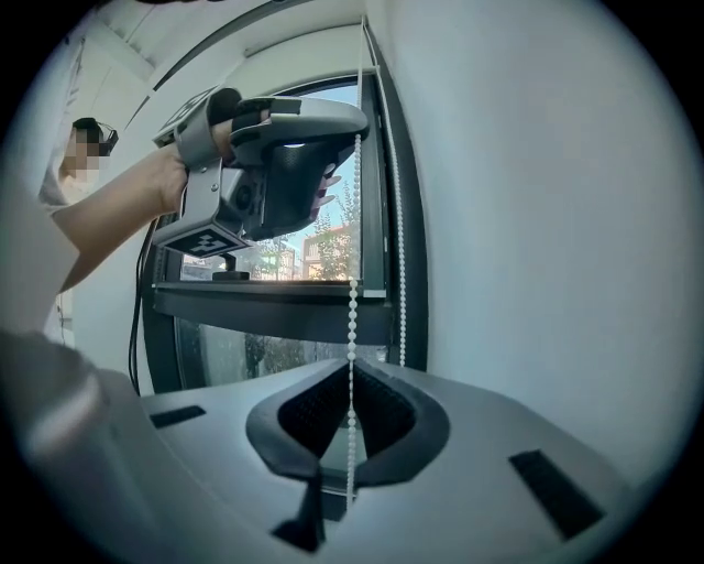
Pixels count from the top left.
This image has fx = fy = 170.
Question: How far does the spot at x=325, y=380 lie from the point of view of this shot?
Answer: That's 0.076 metres.

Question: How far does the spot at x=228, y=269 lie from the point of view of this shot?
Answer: That's 0.325 metres.

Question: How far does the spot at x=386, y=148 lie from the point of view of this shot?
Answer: That's 0.264 metres.

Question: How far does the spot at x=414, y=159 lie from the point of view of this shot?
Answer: That's 0.205 metres.

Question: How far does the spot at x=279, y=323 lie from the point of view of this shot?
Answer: That's 0.266 metres.

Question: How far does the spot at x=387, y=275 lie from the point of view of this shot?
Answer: That's 0.239 metres.

